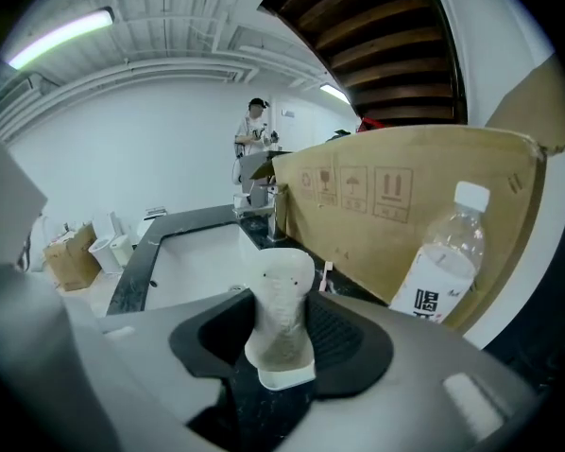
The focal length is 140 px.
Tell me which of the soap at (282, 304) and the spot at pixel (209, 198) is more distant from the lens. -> The spot at pixel (209, 198).
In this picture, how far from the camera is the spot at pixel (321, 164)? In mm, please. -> 243 millimetres.
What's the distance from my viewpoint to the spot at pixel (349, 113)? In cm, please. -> 305.5 centimetres.
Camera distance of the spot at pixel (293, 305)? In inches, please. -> 3.5 inches.
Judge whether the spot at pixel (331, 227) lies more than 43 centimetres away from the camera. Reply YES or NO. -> NO.
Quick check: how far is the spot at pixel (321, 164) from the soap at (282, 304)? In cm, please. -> 23.9 centimetres.
